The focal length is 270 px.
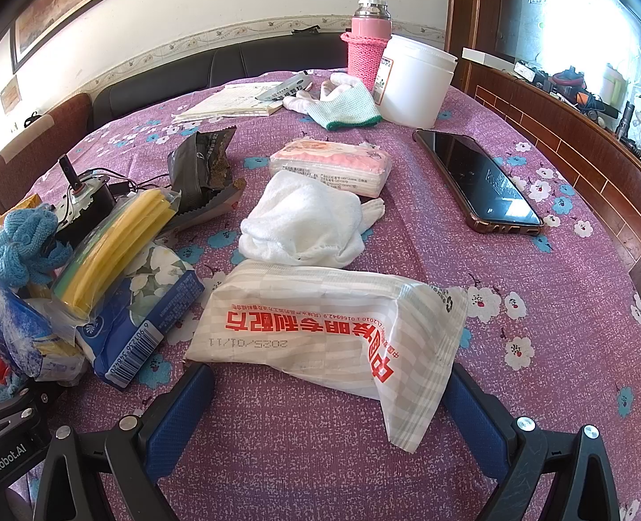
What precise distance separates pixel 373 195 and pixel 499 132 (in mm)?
221

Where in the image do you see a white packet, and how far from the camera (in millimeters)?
[331, 330], 105 millimeters

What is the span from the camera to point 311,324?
105 millimetres

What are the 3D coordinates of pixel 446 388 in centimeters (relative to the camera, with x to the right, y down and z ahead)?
(5.2, 5.1, 9.4)

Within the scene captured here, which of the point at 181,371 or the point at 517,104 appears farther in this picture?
the point at 517,104

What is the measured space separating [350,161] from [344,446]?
16.6 centimetres

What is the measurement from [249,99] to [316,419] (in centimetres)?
46.7

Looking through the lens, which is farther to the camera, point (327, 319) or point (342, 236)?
point (342, 236)

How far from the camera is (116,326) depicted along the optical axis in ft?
0.32

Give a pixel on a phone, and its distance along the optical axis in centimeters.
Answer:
[482,179], 20.2 centimeters

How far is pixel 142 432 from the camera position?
0.184ft

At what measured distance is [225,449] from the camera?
0.09 meters

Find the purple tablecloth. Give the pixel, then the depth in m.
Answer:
(531, 268), 0.147 m

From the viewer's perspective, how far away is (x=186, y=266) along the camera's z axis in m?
0.13

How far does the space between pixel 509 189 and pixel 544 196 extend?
0.04m

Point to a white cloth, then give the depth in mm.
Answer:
(304,224), 115 mm

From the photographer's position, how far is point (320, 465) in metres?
0.08

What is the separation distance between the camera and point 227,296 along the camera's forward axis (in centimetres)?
10.8

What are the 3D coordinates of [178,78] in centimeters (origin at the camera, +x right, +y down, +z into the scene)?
(-75.4, -99.7, 107.2)

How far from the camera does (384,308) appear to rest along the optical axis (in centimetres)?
8.7

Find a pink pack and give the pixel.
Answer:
(331,166)

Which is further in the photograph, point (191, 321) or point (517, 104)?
point (517, 104)
